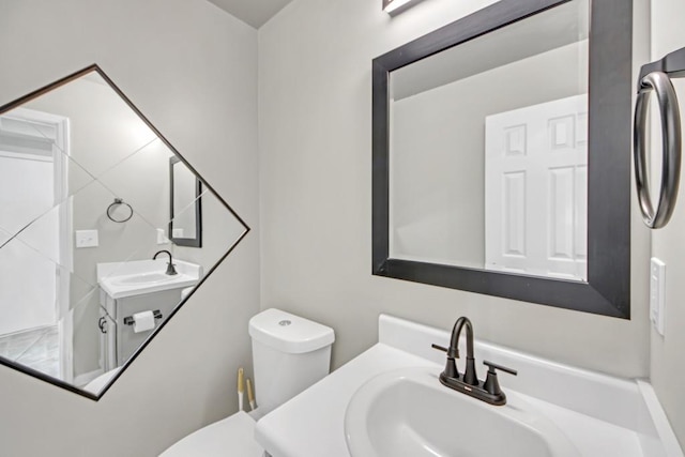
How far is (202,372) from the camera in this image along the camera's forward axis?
4.64ft

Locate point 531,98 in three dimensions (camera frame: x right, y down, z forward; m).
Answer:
(0.51, -0.35, 0.79)

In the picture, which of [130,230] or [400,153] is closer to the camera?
[400,153]

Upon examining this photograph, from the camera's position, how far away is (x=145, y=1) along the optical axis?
1.24m

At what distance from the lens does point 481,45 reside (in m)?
0.87

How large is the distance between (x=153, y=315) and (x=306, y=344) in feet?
2.29

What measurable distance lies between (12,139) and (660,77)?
5.28ft

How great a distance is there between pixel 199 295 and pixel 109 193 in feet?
1.86

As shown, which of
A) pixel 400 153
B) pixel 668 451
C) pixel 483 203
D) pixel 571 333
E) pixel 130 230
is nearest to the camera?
pixel 668 451

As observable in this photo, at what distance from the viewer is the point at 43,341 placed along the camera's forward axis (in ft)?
3.46

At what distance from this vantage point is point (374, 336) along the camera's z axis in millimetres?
1106

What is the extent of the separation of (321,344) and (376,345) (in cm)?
24

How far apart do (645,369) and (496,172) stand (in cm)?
56

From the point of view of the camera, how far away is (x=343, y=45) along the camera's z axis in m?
1.18

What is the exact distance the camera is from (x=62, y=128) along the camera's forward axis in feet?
3.51

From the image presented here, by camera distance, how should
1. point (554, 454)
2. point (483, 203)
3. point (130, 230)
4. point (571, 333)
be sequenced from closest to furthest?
1. point (554, 454)
2. point (571, 333)
3. point (483, 203)
4. point (130, 230)

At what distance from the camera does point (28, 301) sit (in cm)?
103

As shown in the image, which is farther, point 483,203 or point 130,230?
point 130,230

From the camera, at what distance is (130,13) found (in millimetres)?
1206

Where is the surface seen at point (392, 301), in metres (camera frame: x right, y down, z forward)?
(0.18, 0.26, 1.06)

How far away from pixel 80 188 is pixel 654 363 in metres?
1.75

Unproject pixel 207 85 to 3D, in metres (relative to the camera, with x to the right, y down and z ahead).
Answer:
(-0.65, -0.68, 1.41)

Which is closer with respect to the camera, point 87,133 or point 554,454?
point 554,454
